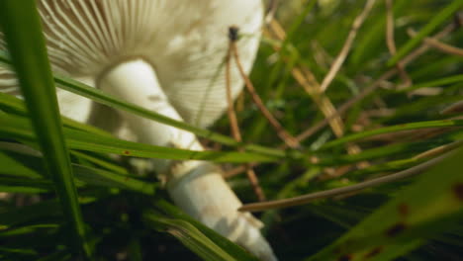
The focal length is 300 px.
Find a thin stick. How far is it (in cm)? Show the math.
Position in the image: (343, 190)
Edges: (238, 210), (450, 152)
Apparent size = sqrt((450 - 238)^2 + (210 - 152)^2) = 220 px
Actual size: about 7.0 cm
Distance from the camera = focal length * actual size / apparent size = 300 * 7.0 / 220 = 9.5 cm
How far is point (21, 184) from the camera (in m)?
0.096
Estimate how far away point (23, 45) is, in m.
0.061
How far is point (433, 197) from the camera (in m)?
0.055
